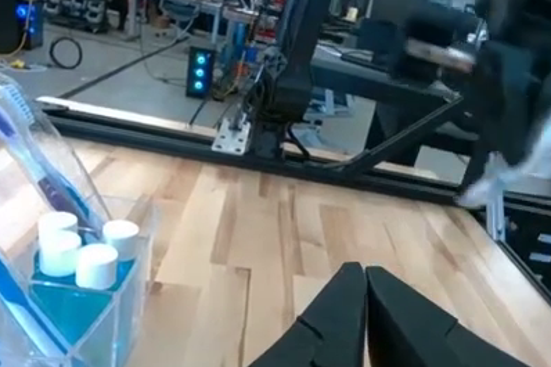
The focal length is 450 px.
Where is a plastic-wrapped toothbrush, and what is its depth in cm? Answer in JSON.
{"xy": [20, 126], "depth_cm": 29.2}
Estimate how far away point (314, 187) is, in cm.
73.3
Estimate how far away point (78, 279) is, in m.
0.271
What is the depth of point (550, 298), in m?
0.579
